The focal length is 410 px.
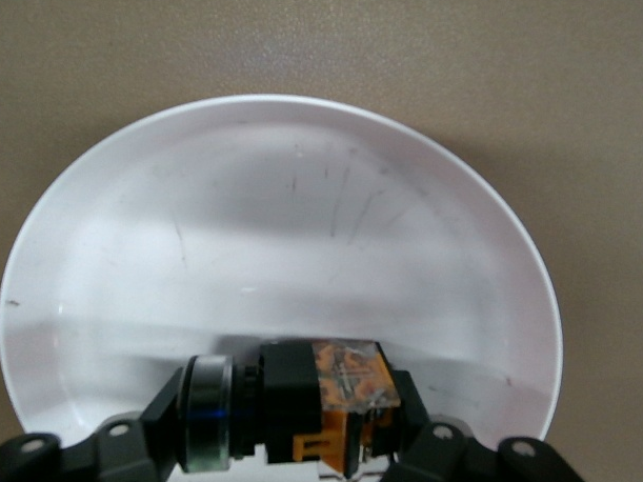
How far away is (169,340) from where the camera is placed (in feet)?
0.492

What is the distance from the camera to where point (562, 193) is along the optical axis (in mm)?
134

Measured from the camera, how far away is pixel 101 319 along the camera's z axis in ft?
0.481

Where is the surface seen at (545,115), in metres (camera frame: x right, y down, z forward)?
(0.071, -0.040, 0.127)

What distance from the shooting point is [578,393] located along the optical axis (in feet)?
0.514

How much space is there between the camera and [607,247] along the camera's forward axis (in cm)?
13.9

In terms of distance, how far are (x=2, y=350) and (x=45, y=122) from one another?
7.6 cm

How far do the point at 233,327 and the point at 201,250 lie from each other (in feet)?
0.101

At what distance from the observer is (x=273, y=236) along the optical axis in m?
0.137

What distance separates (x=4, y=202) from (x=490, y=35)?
0.170 metres

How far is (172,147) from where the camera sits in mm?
123

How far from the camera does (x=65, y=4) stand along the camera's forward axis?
4.82 inches

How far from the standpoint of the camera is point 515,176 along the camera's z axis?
0.436 ft

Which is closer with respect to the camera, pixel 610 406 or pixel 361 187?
pixel 361 187

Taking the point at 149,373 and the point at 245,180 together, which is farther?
the point at 149,373

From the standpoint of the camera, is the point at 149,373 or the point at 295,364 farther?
the point at 149,373

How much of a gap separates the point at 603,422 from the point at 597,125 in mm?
116

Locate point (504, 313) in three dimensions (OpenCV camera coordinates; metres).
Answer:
(0.063, 0.025, 0.139)

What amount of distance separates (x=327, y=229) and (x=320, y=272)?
1.5 cm

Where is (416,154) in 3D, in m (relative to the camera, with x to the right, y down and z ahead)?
(0.028, -0.026, 0.120)
